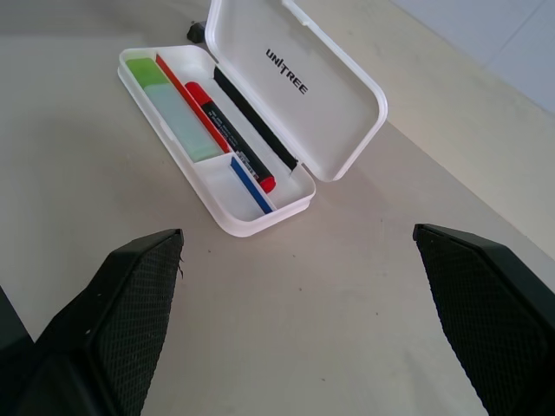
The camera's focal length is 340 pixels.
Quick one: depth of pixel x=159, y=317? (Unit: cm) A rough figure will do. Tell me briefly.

Looking through the camera, pixel x=159, y=317 is about 8 centimetres away.

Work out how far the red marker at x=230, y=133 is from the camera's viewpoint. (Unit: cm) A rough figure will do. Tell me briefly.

From the viewpoint of this photo, the red marker at x=230, y=133 is 29 centimetres away.

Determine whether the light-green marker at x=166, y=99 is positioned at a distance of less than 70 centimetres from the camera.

yes

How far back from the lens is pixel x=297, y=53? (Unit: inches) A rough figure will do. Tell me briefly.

In camera coordinates, pixel x=297, y=53 has a depth of 10 inches.

